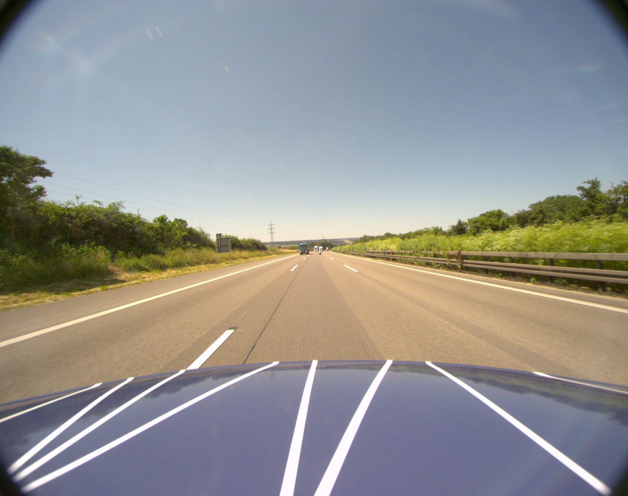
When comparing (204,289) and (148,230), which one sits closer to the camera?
(204,289)

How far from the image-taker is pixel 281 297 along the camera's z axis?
7780 mm

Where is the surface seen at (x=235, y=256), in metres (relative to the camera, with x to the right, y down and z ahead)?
(-12.76, 0.94, 35.35)

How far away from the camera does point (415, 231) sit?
7433 cm

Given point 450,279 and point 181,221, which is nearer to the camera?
point 450,279

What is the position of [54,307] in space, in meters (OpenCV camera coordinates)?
(-8.82, 1.93, 7.46)

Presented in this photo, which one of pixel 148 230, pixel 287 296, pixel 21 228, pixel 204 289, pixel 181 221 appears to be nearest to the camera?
pixel 287 296

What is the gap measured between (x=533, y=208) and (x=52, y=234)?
2087 inches

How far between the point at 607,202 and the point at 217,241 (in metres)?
49.9

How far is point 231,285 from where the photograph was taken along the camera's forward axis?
11.0 m

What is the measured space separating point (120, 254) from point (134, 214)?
5.11m

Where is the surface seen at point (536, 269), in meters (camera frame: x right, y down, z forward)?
(8.02, 0.68, 8.00)

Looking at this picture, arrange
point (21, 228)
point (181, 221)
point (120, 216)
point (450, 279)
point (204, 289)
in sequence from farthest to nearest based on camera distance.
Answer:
1. point (181, 221)
2. point (120, 216)
3. point (21, 228)
4. point (450, 279)
5. point (204, 289)

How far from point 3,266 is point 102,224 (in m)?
7.65

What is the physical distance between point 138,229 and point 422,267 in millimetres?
23086

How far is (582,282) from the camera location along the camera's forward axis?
6.17 metres

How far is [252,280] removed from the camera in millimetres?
12439

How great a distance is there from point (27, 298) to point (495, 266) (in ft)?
64.7

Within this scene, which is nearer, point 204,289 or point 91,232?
point 204,289

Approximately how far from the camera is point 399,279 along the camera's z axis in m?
11.2

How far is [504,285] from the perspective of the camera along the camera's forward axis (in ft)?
26.5

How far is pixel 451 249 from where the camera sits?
12.6 m

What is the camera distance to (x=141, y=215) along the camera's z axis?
66.6 ft
